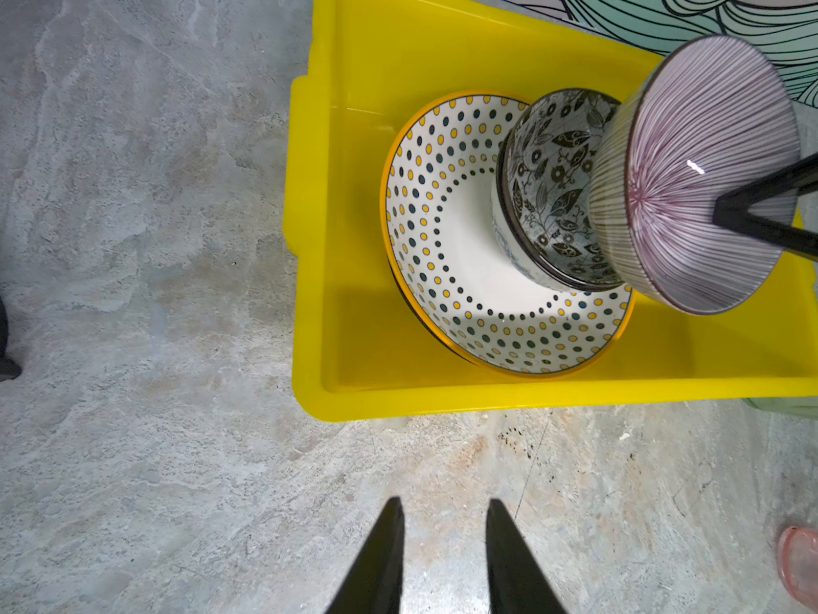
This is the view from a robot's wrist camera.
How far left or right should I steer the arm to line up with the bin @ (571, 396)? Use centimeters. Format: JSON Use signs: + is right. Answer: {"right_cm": 7.2}
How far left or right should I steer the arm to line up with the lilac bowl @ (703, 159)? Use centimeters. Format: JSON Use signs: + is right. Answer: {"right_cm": 14.7}
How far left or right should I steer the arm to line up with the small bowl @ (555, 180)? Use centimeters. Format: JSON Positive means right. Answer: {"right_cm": 8.7}
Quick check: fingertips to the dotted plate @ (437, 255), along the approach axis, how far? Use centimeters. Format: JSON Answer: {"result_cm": 17.7}
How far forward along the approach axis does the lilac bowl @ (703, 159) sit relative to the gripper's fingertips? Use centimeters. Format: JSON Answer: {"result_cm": 14.3}
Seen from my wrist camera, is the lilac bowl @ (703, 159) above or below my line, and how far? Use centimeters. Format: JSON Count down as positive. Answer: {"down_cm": -7.5}
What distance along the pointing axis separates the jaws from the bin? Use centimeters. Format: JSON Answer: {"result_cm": 8.7}
